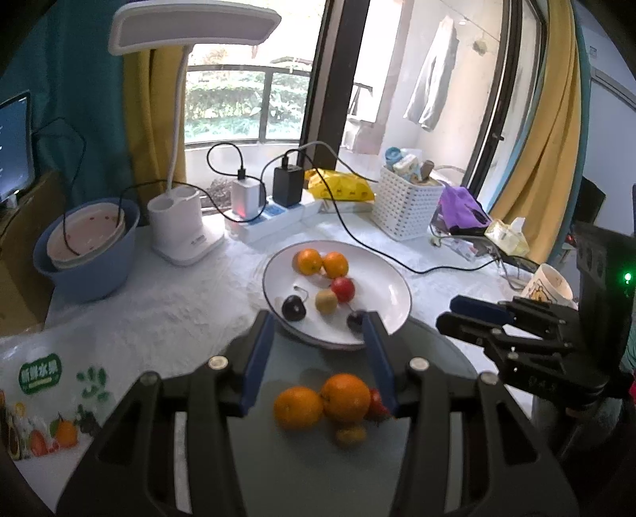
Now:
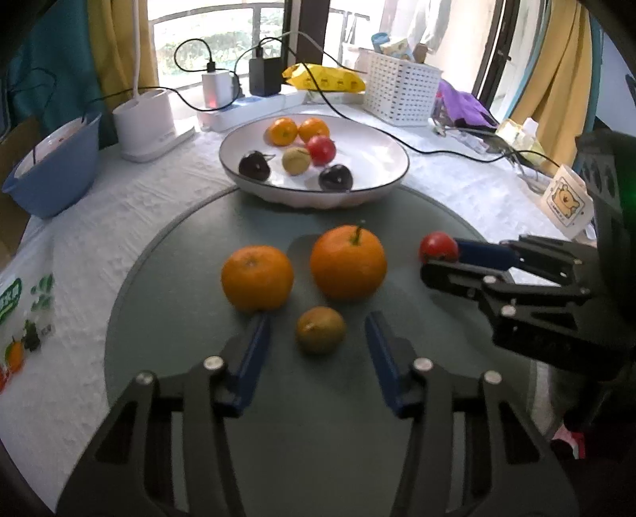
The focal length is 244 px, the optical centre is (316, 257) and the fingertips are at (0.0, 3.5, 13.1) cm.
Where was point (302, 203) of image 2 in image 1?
[336, 347]
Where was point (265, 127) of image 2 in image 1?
[293, 253]
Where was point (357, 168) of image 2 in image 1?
[371, 305]
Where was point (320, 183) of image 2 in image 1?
[347, 329]
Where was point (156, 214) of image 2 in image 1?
[206, 335]
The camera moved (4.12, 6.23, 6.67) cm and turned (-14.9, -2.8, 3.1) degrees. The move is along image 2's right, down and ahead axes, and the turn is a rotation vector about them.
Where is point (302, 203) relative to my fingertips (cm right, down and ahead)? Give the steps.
Same point in image 1: (336, 347)
Lens distortion: too large to triangulate
Estimated depth ≈ 16.6 cm
Right of the camera = (x − centre x) × depth ÷ focal length = (302 − 316) × 16.6 ÷ 244 = -1.0 cm
Down from the camera = (y − centre y) × depth ÷ focal length = (203 − 257) × 16.6 ÷ 244 = -3.7 cm
Offset = (right, down, depth) − fingertips = (-1.0, -3.7, 16.6) − (0.0, 3.5, 13.1) = (-1.0, -7.2, 3.5) cm
Between the fingers? no
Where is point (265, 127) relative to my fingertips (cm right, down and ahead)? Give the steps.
Same point in image 1: (293, 253)
Lens distortion: too large to triangulate
Estimated depth ≈ 24.6 cm
Right of the camera ≈ -5.8 cm
Down from the camera ≈ -14.8 cm
Offset = (right, down, depth) − fingertips = (-5.8, -14.8, 24.6) − (0.0, 3.5, 13.1) = (-5.8, -18.3, 11.5) cm
Between the fingers? no
